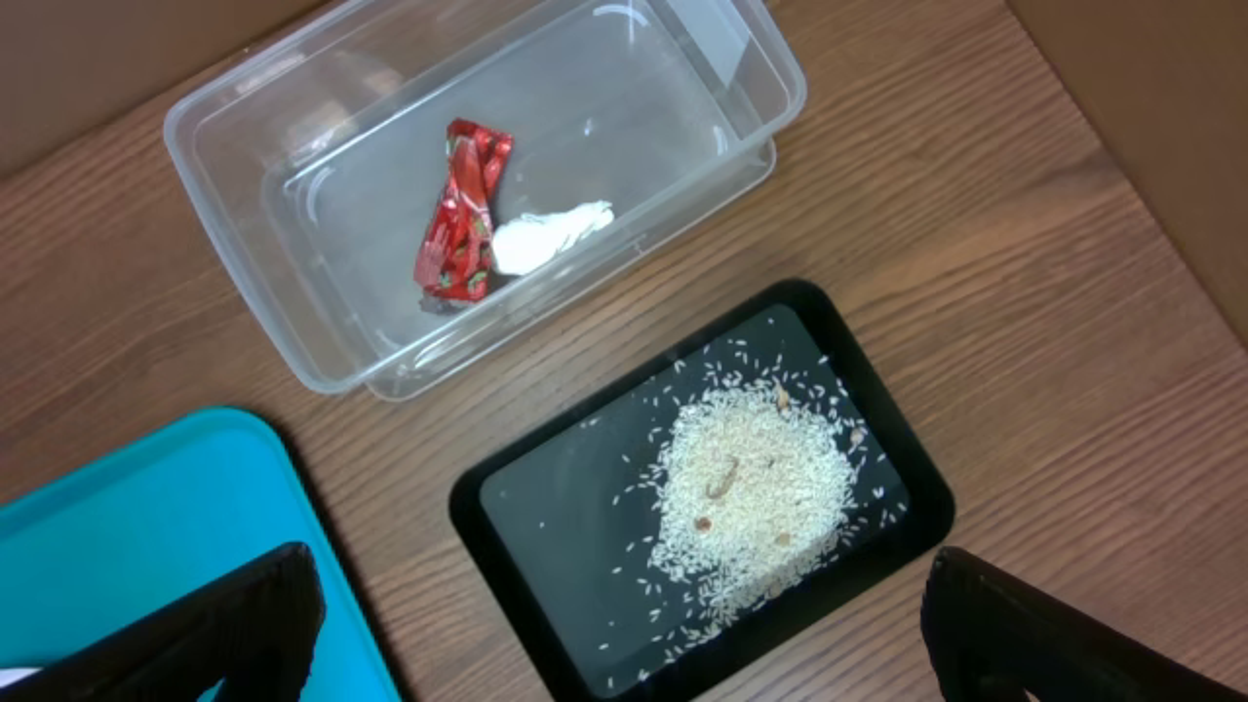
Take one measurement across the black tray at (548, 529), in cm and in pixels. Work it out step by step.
Real span ≈ 28.2 cm
Edge pixels: (513, 625), (888, 397)
Span in the image = sqrt((888 - 513)^2 + (625 - 397)^2) = 439 px
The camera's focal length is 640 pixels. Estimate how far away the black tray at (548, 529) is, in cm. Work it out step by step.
Depth = focal length * real span / span in the image = 640 * 28.2 / 439 = 41.1 cm
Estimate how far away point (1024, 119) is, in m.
0.446
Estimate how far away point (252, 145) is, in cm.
38.8
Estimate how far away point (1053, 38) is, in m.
0.437
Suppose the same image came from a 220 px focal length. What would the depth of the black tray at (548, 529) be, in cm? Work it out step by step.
Depth = focal length * real span / span in the image = 220 * 28.2 / 439 = 14.1 cm
